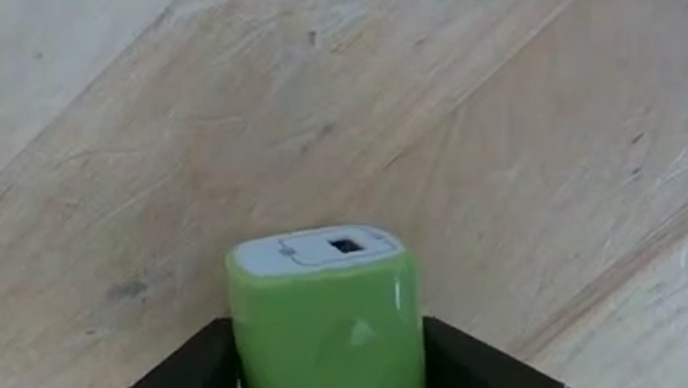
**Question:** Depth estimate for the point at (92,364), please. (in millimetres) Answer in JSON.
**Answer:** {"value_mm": 102}

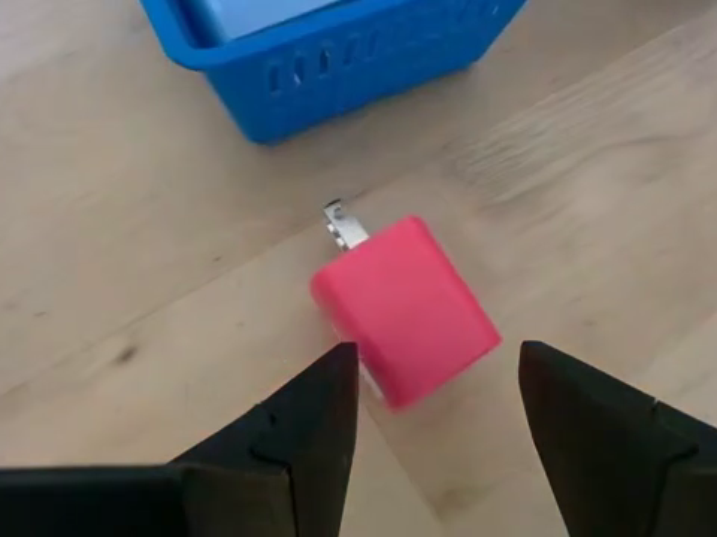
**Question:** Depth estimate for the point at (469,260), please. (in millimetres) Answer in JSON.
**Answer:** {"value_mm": 149}

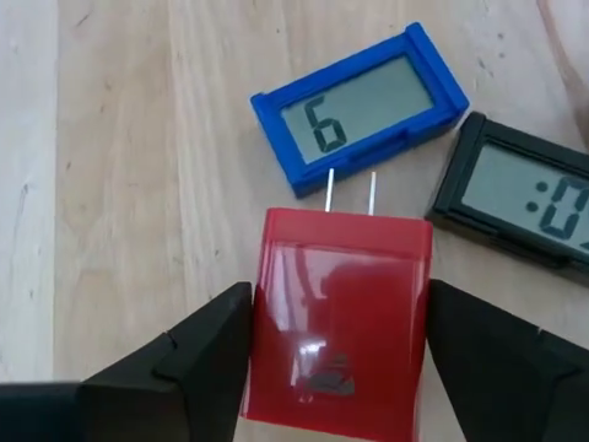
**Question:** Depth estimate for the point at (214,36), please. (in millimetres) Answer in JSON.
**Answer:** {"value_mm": 156}

